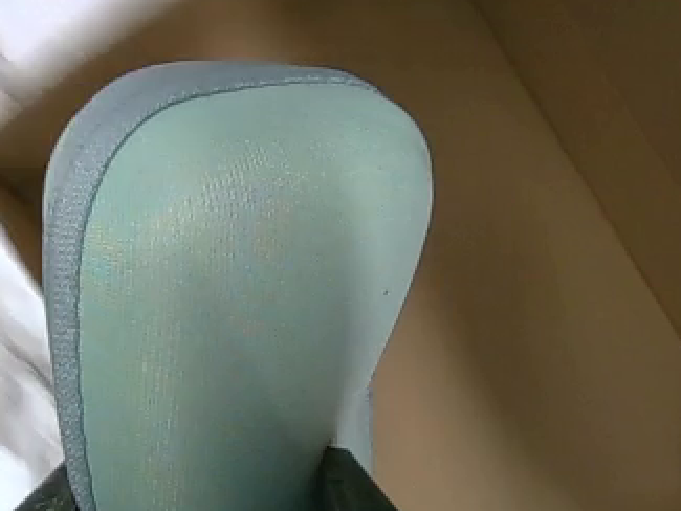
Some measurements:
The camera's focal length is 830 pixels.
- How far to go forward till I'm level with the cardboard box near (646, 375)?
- Approx. 0.11 meters.
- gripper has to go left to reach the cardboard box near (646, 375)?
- No.
